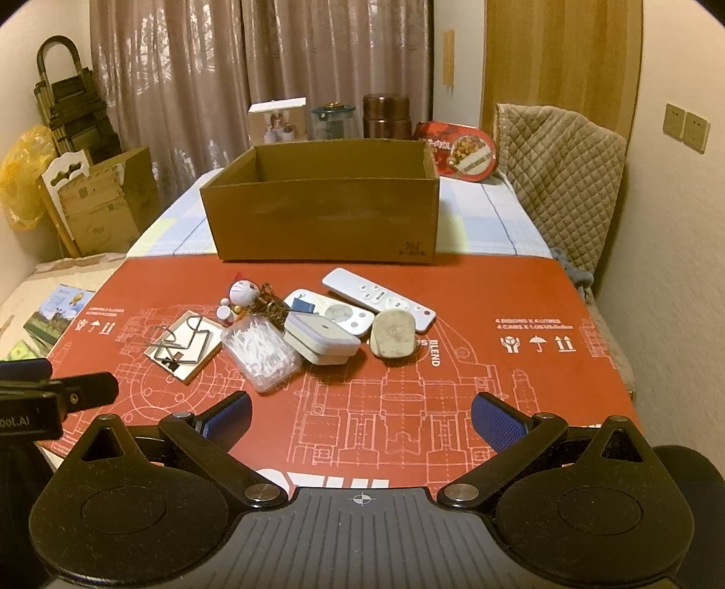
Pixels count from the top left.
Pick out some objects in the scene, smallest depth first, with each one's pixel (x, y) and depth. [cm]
1. white plastic box: [319, 340], 30.7 cm
2. wooden mouse trap: [183, 348], 37.2 cm
3. white remote control: [356, 321], 38.3 cm
4. small doll figurine: [243, 294], 38.7 cm
5. white remote control: [375, 297], 41.0 cm
6. brown cardboard box: [360, 200], 42.1 cm
7. brown metal canister: [385, 115], 65.5 cm
8. glass jar: [334, 120], 68.4 cm
9. red food container: [464, 152], 68.9 cm
10. quilted beige chair: [565, 169], 73.2 cm
11. brown cardboard box: [107, 210], 103.2 cm

